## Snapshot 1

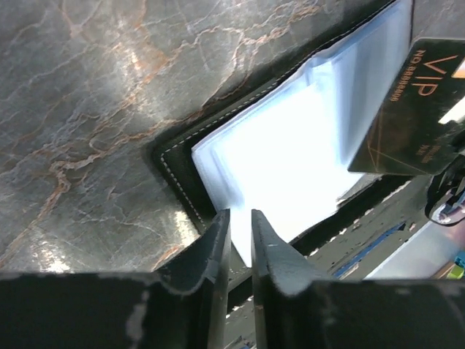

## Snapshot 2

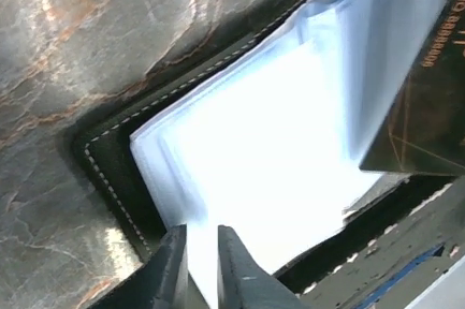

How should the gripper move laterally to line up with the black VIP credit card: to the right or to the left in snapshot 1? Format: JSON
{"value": "right"}
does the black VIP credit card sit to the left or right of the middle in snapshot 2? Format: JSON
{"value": "right"}
